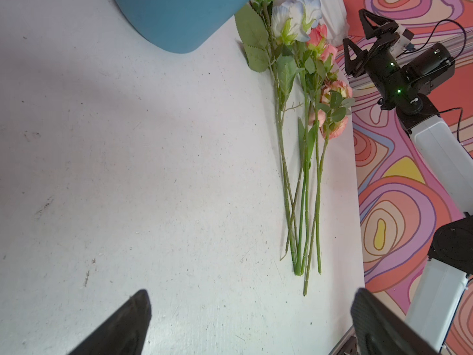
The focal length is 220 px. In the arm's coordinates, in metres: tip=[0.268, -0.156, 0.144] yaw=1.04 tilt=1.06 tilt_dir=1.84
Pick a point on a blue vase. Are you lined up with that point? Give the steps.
Blue vase: pixel (175, 14)
Where the gripper would land if it went straight down: (124, 268)
Error right in the picture ~ -0.002 m
Error up in the picture ~ 0.191 m
Picture right, in the arm's axes = (cos(yaw), sin(yaw)) = (cos(1.04), sin(1.04)) = (0.506, 0.862)
Picture up, in the arm's axes = (-sin(yaw), cos(yaw)) = (-0.862, 0.506)
Move = error right * picture right + error up * picture up = -0.002 * (0.506, 0.862) + 0.191 * (-0.862, 0.506) = (-0.166, 0.095) m
Target = tip + move = (0.268, -0.156) + (-0.166, 0.095) = (0.102, -0.061) m
Length of the move = sqrt((-0.166)**2 + 0.095**2) = 0.191 m
Lined up (within 0.02 m)? 0.191 >= 0.02, so no
